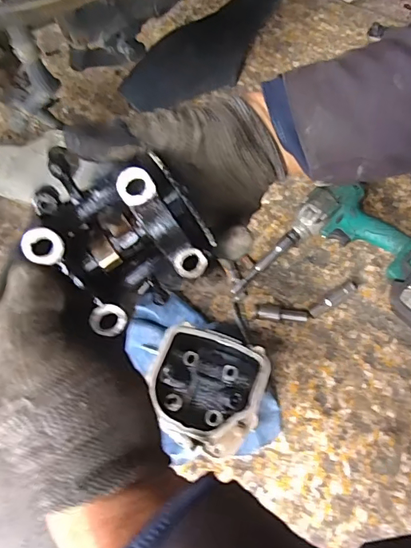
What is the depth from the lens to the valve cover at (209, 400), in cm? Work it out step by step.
Edges: (229, 335), (192, 451)
Physical span parallel to the image plane ≈ 15.3 cm
Span in pixels = sqrt((229 - 192)^2 + (451 - 335)^2) = 122 px
Focal length ≈ 440 px
Distance = focal length * physical span / span in pixels = 440 * 15.3 / 122 = 55.2 cm
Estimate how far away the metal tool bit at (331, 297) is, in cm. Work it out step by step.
Edges: (311, 316), (356, 281)
Physical span parallel to the image plane ≈ 8.2 cm
Span in pixels = sqrt((356 - 311)^2 + (316 - 281)^2) = 57 px
Distance = focal length * physical span / span in pixels = 440 * 8.2 / 57 = 63.3 cm
